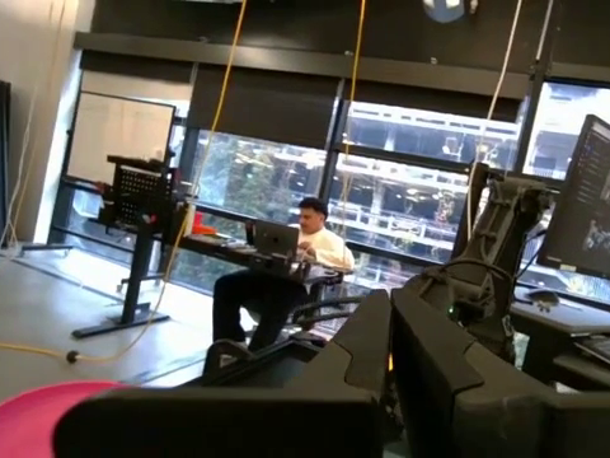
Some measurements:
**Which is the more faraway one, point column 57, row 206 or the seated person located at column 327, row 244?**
point column 57, row 206

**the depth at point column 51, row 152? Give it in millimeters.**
3680

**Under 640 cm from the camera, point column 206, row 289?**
yes

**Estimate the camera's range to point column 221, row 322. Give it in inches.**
102.6

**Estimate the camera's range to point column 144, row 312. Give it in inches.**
110.8

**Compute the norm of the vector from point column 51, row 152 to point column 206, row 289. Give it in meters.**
1.758

